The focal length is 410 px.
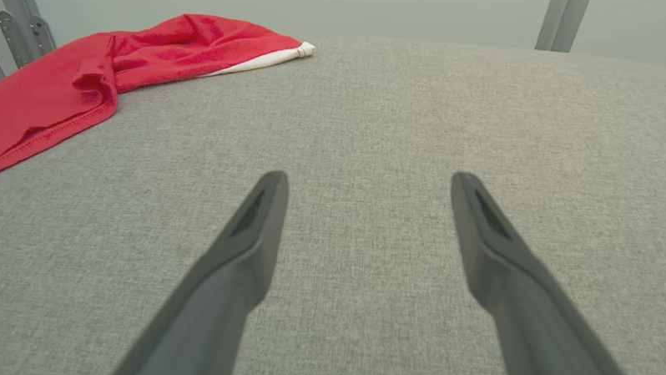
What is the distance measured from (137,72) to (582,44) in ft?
2.46

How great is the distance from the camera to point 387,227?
0.21 meters

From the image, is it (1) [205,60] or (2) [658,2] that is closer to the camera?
(1) [205,60]

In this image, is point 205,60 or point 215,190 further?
point 205,60

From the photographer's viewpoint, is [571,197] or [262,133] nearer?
[571,197]

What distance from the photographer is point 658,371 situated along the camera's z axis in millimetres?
162

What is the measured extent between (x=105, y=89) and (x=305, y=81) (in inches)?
5.73

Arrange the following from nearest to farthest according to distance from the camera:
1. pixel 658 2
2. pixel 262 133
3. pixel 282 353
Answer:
pixel 282 353, pixel 262 133, pixel 658 2

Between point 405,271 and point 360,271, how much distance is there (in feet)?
0.07

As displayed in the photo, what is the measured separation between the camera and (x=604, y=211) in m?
0.22

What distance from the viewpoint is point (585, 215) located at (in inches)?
8.70

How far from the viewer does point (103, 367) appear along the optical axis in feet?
0.54

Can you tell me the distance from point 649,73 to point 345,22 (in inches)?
18.79

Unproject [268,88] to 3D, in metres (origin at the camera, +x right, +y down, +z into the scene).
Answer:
(-0.049, -0.076, 0.315)

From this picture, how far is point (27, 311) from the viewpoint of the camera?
18.0cm

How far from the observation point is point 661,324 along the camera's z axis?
0.18 m

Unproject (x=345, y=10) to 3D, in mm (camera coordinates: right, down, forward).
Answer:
(22, -304, 687)

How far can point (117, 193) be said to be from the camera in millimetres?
230

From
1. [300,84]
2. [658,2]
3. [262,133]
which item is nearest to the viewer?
[262,133]

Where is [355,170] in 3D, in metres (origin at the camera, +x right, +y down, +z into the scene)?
(0.014, -0.010, 0.245)

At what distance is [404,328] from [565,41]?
2.404 ft

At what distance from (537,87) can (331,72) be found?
17.3cm

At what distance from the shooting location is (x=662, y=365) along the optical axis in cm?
16.4
